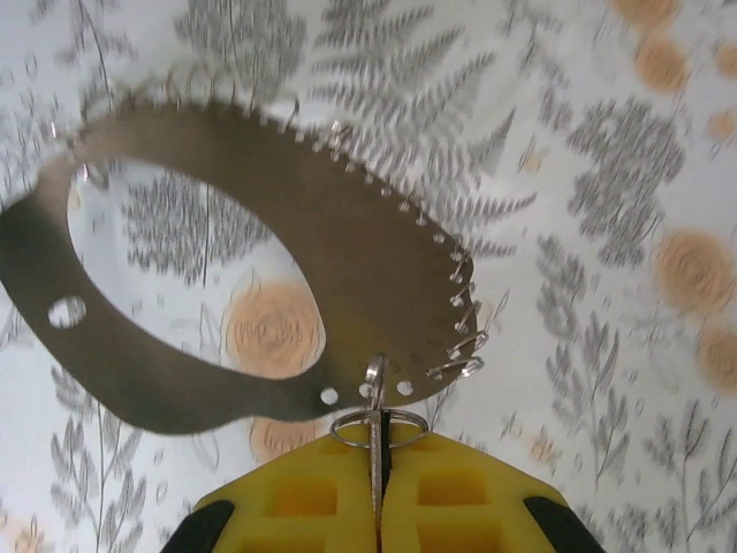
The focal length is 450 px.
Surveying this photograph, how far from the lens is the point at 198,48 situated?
20.2cm

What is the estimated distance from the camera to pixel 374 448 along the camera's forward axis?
0.253 ft

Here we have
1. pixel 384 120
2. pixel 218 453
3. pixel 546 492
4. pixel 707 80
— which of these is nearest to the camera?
pixel 546 492

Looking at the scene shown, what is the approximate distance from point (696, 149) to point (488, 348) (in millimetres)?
147

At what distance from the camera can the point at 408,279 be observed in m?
0.180

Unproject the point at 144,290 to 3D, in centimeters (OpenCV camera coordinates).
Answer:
(-9.3, 0.6, 18.3)

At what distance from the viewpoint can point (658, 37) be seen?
227 mm

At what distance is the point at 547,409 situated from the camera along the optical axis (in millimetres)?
192

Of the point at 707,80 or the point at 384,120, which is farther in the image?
the point at 707,80

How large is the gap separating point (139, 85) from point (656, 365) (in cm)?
26.2

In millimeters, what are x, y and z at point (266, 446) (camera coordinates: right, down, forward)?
(-42, 68, 178)

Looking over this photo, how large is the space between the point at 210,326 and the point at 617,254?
0.184m

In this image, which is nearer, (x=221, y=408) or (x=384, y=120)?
(x=221, y=408)

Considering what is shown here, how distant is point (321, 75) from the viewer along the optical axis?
0.206 metres

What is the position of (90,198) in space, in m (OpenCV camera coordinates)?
(-0.118, -0.032, 0.187)

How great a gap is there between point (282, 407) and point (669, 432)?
0.168 metres

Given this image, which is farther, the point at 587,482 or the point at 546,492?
the point at 587,482

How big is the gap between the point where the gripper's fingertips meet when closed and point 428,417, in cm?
9.9

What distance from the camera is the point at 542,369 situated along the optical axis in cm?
19.5

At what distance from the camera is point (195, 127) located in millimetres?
188

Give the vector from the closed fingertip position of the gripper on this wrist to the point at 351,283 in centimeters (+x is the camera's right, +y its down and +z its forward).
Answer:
(-0.9, -3.2, 8.6)

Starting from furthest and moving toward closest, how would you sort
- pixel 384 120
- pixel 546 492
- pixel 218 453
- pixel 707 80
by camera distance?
pixel 707 80 → pixel 384 120 → pixel 218 453 → pixel 546 492

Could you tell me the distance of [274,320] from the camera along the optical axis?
186 millimetres

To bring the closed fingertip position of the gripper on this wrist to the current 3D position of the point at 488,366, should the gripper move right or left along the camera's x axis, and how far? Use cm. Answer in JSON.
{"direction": "right", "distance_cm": 4.9}

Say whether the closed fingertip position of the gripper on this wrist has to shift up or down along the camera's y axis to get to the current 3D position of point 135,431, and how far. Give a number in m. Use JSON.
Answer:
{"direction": "down", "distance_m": 0.025}

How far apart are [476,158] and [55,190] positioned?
0.591 feet

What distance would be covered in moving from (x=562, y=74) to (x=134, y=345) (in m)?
0.229
